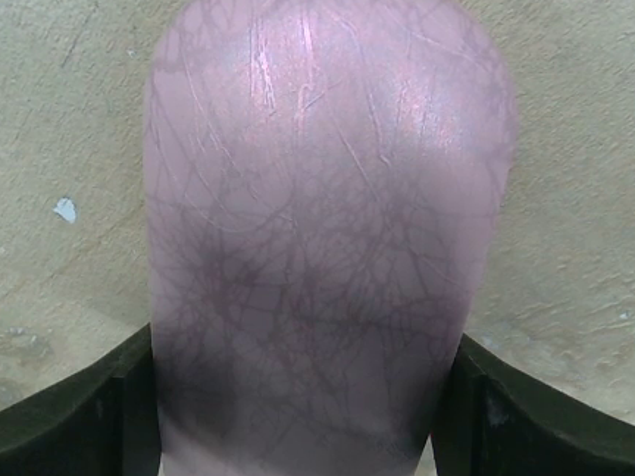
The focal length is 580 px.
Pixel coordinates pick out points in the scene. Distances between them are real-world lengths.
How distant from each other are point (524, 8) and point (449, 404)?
0.258 ft

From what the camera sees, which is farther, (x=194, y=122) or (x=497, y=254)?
(x=497, y=254)

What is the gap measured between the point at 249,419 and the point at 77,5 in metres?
0.084

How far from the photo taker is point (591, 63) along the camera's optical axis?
115mm

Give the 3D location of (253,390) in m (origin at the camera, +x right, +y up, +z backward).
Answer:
(-0.012, -0.028, -0.107)

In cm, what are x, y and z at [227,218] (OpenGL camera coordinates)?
(-1.5, 0.3, -9.3)

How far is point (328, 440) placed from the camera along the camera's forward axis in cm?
11.1

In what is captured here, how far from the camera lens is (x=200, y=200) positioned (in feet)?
0.304

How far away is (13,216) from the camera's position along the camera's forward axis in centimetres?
13.1

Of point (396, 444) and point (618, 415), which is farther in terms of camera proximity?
point (618, 415)

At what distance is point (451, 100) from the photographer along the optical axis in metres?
0.085

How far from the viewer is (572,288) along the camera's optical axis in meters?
0.145

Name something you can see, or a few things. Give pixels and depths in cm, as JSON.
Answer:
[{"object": "pink case", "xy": [329, 262], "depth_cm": 9.4}]

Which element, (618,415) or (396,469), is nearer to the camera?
(396,469)

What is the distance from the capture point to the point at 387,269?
0.312 ft

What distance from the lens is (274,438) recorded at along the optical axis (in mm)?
111

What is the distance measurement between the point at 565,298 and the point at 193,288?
0.096m
